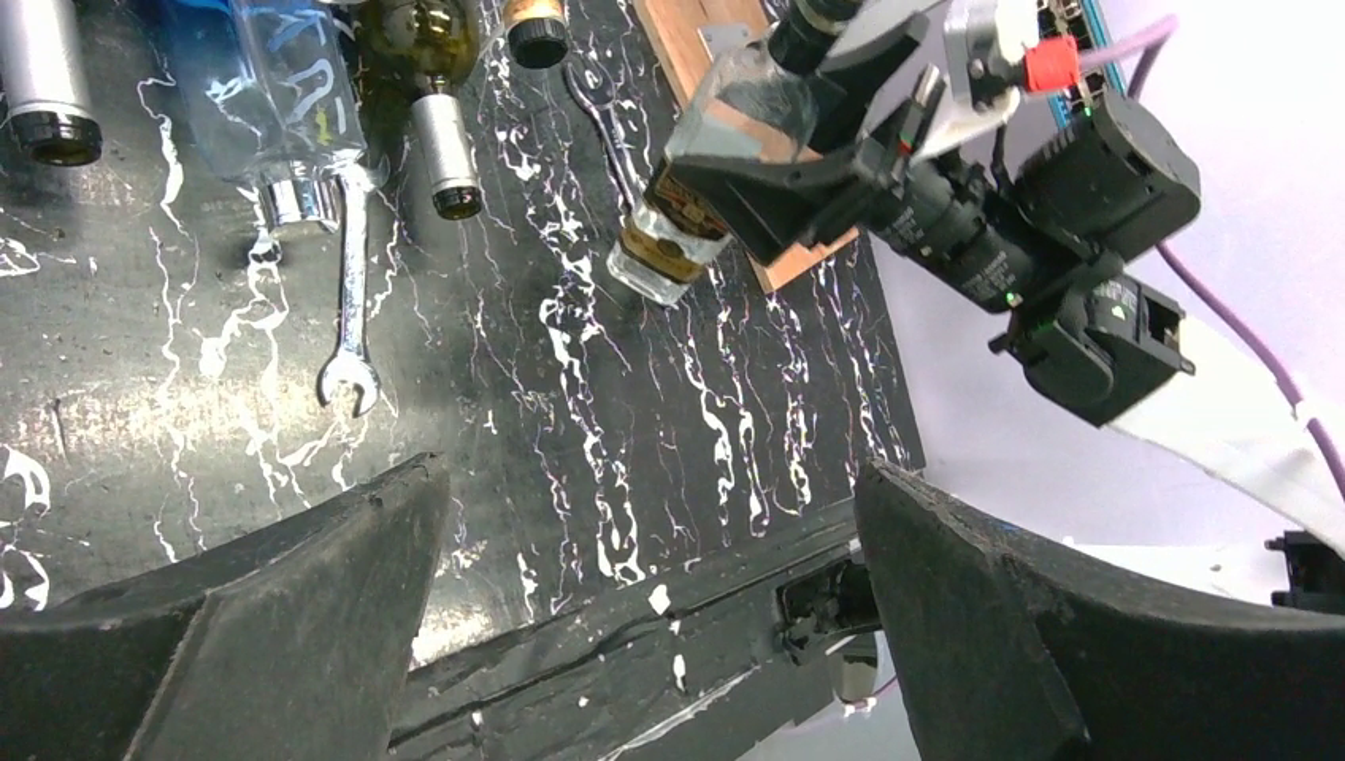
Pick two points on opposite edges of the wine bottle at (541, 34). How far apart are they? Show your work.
Physical size: about 2.8 cm
Edges: (508, 34), (567, 34)
Apparent size = 567 - 508 = 59 px
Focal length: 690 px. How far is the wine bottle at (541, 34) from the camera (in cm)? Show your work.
Depth = focal length * physical size / apparent size = 690 * 2.8 / 59 = 32.7 cm
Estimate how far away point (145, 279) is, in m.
0.332
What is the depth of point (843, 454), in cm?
73.2
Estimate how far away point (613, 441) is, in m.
0.518
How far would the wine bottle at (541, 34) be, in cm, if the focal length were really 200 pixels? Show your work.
Depth = focal length * physical size / apparent size = 200 * 2.8 / 59 = 9.5 cm
